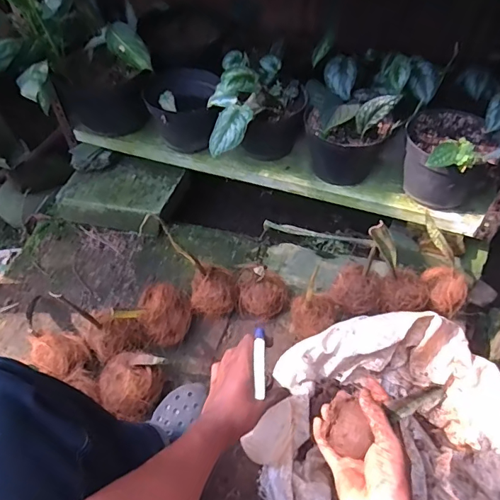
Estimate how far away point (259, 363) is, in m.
0.613
